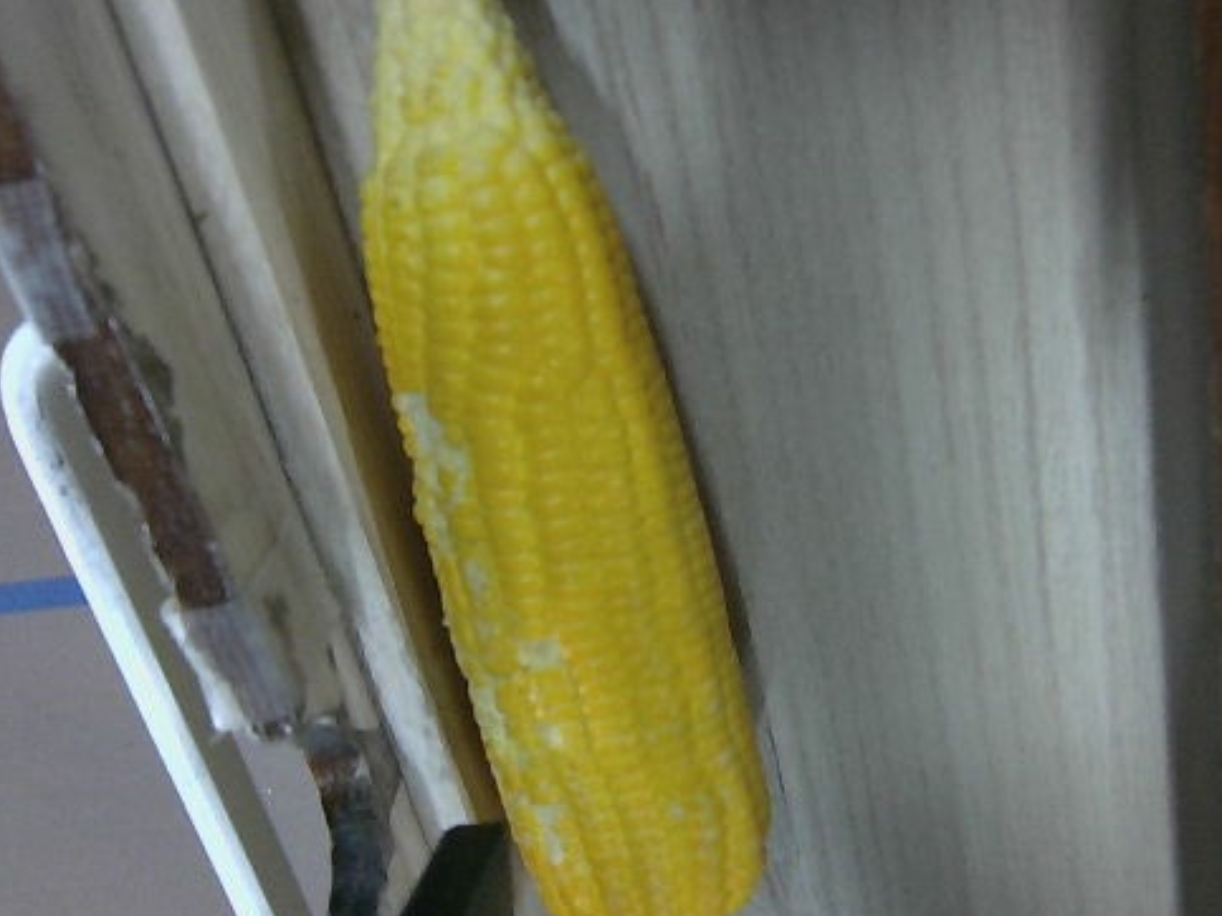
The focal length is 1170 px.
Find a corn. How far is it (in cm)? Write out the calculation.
Location: (555, 502)
Edges: (415, 471), (671, 400)
Span in pixels = √((671 − 415)² + (471 − 400)²) = 266 px
True span ≈ 4.2 cm
Depth = focal length × true span / span in pixels = 1170 × 4.2 / 266 = 18.5 cm
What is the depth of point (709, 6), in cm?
19.2
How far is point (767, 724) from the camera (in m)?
0.252
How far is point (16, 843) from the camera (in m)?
0.383
